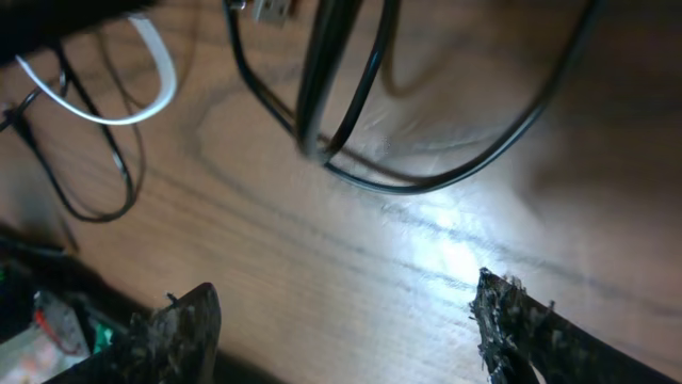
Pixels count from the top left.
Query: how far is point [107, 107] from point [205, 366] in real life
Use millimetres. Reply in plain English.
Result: The 3D distance between point [205, 366] and point [107, 107] comes to 187mm.
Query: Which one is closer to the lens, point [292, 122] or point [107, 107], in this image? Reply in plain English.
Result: Between point [107, 107] and point [292, 122], the nearer to the camera turns out to be point [292, 122].
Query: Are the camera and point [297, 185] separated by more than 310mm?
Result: No.
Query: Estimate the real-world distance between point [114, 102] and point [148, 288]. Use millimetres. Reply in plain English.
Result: As the crow flies, point [114, 102] to point [148, 288] is 143mm.
